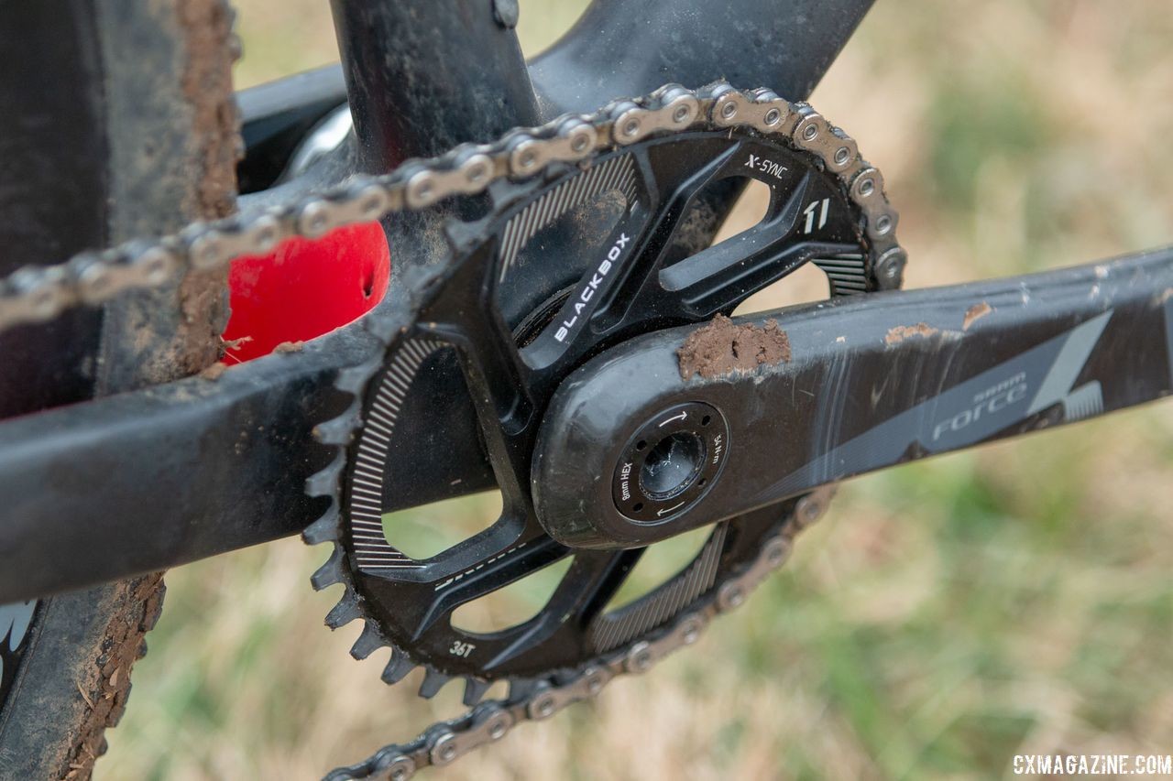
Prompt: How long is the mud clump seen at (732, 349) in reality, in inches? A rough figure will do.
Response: Probably 1 inch.

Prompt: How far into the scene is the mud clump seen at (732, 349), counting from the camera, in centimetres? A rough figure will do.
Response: The mud clump seen at (732, 349) sits about 48 centimetres away.

